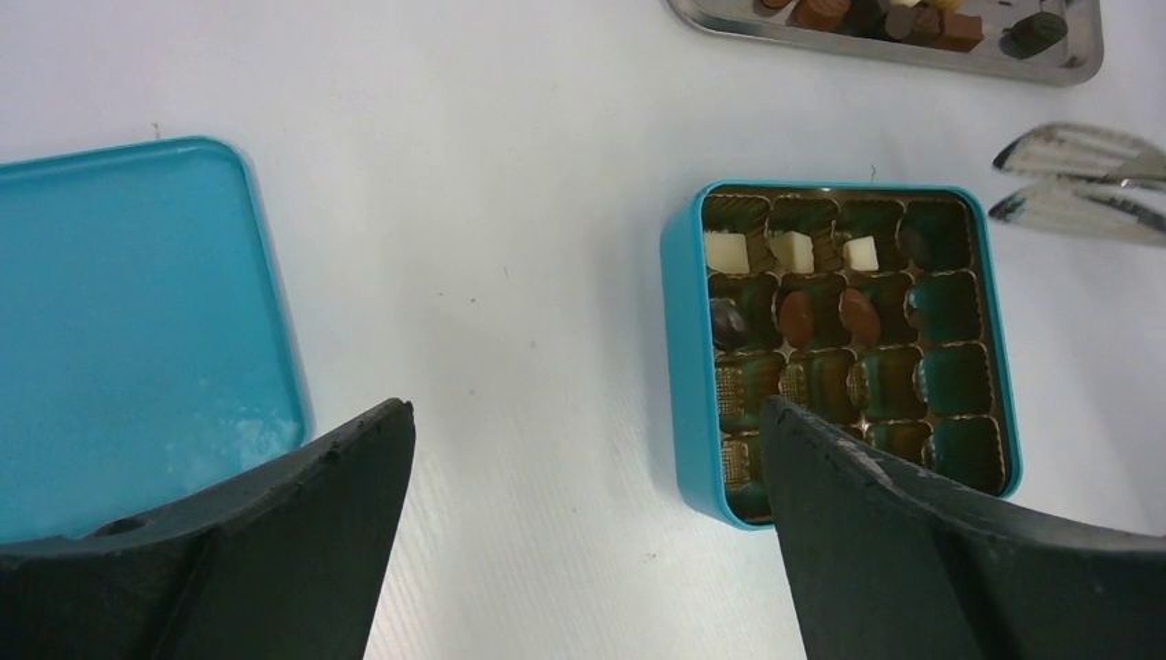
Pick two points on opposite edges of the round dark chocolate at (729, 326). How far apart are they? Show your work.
True span ≈ 2.9 cm
Opposite edges: (727, 300), (732, 349)
Span in the image = sqrt((732 - 727)^2 + (349 - 300)^2) = 49 px
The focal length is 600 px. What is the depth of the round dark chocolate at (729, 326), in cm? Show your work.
Depth = focal length * true span / span in the image = 600 * 2.9 / 49 = 35.5 cm
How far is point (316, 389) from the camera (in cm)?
31.6
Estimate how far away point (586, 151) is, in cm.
36.4
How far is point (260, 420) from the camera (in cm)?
30.7
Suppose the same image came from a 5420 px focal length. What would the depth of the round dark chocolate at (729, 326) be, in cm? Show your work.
Depth = focal length * true span / span in the image = 5420 * 2.9 / 49 = 320.8 cm
